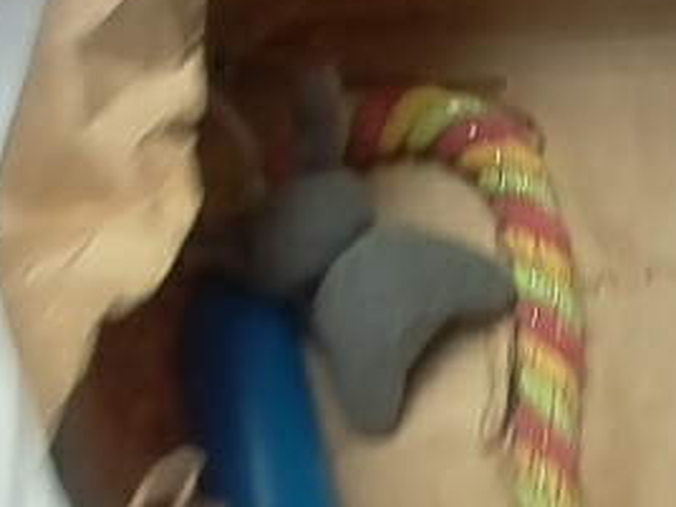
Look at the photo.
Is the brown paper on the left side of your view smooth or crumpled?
The brown paper on the left is crumpled.
Kindly provide the distance between the blue cylindrical tube seen at 268,427 and the surface at 427,346. No need to be exact. Reply in plain English.
roughly 2 inches
Check: the point seen at 377,311 nearer than 10 inches to camera? Reply YES or NO.
YES
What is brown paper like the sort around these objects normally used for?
Wrapping or packing things
Estimate how far from the lens the surface at 528,425 is. No need to be exact. Reply in plain English.
It's roughly 8 inches from the lens.
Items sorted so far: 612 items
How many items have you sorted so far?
612 items
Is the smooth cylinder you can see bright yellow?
No, the smooth cylinder is blue.
